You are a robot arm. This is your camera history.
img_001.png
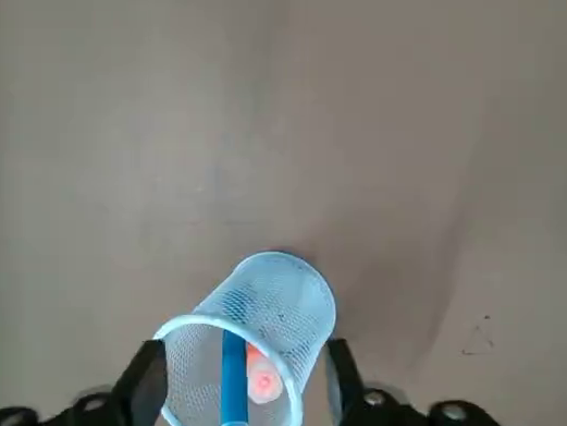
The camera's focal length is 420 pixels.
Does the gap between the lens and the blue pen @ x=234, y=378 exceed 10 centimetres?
yes
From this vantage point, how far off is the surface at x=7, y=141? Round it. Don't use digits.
thirty-five centimetres
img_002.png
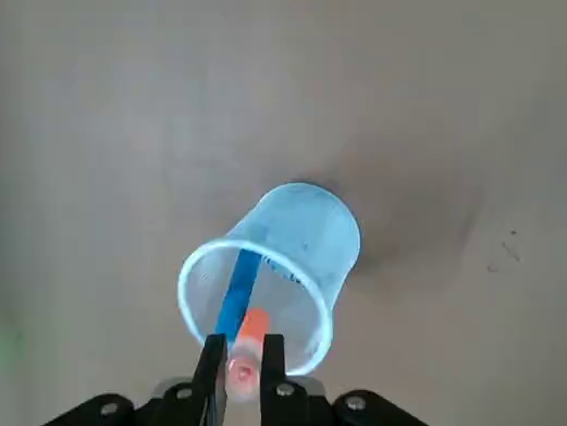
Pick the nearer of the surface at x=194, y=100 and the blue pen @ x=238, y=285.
the blue pen @ x=238, y=285
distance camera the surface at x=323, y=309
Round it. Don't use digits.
twenty-one centimetres
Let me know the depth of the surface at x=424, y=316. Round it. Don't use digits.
thirty centimetres
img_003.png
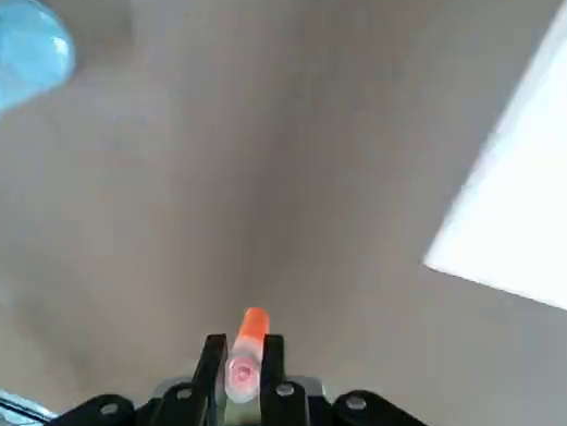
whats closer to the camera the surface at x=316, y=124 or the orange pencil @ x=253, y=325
the orange pencil @ x=253, y=325
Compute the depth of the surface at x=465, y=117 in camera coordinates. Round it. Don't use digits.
thirty-three centimetres
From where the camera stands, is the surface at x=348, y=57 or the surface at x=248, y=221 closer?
the surface at x=348, y=57
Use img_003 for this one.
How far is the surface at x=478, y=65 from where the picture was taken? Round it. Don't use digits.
thirty-one centimetres
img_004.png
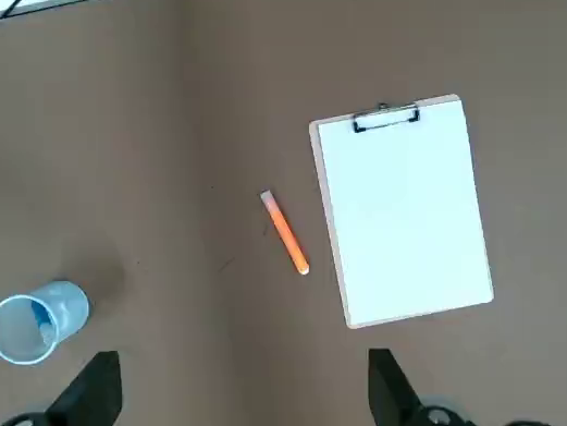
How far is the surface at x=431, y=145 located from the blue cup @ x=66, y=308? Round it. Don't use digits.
fifty-six centimetres
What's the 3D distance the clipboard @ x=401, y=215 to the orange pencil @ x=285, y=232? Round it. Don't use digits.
seventeen centimetres
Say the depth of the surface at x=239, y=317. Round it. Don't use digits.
sixty-two centimetres
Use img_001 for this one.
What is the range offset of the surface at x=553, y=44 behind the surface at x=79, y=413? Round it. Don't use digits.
eleven centimetres
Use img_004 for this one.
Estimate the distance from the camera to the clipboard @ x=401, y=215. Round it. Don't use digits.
sixty-two centimetres
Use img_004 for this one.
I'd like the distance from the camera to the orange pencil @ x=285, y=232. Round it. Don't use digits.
sixty-one centimetres
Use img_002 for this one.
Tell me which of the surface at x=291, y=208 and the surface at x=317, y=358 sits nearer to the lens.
the surface at x=317, y=358
